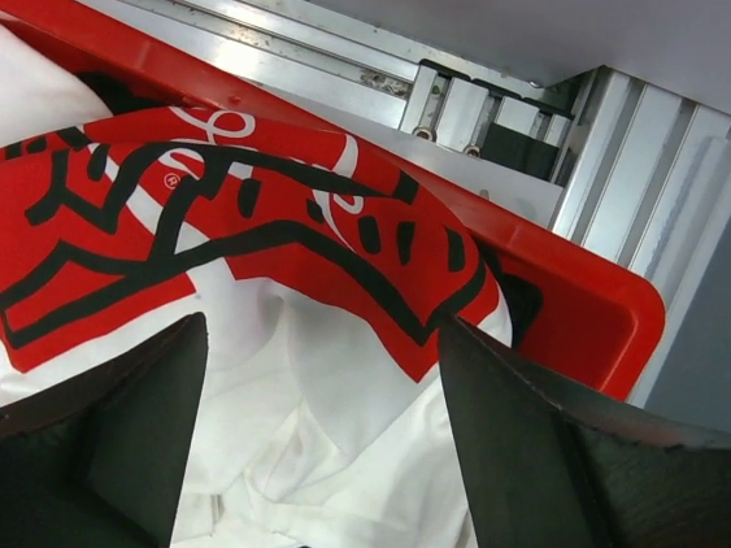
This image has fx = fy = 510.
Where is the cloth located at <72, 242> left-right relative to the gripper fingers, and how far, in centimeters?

Left: 8.8 cm.

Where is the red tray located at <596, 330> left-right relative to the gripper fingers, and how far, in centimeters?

Right: 11.3 cm.

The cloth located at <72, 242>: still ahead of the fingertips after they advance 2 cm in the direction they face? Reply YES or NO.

YES.

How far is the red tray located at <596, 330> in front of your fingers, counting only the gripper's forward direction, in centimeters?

3.2 cm.

